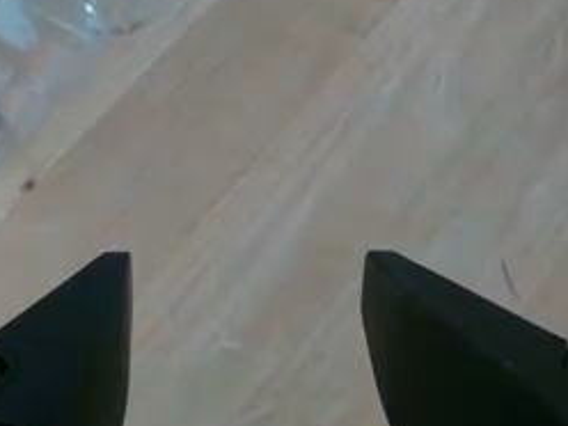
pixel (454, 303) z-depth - 9.2 centimetres
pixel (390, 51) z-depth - 25.6 centimetres
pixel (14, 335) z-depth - 7.6 centimetres
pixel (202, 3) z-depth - 24.9 centimetres
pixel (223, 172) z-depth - 23.8 centimetres
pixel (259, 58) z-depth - 24.8 centimetres
